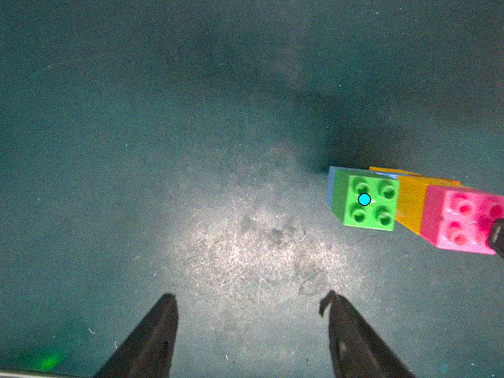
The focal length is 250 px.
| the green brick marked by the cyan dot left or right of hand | Right |
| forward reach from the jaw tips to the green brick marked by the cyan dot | 9.4 cm |
